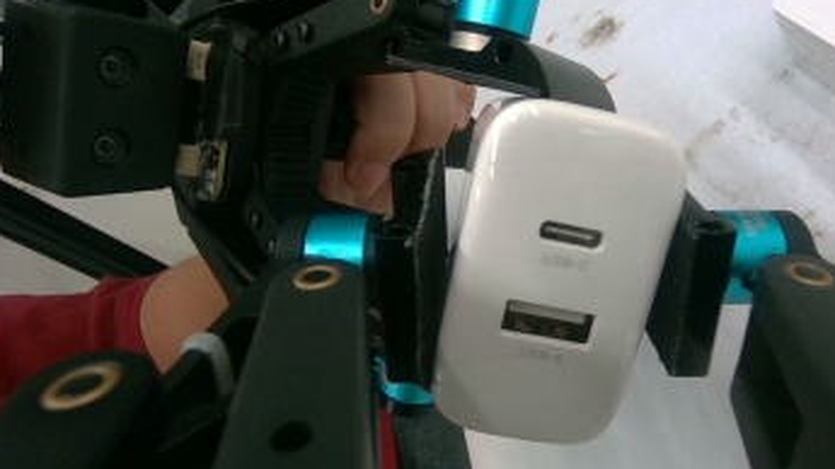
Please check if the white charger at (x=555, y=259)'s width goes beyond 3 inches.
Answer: No.
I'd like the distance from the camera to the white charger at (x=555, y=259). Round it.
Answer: That's 4 inches.
